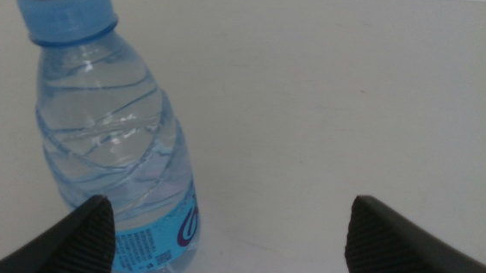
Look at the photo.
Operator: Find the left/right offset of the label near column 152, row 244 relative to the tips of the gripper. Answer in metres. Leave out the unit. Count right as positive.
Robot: -0.033
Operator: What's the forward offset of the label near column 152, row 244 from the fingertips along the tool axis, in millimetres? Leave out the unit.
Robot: 51
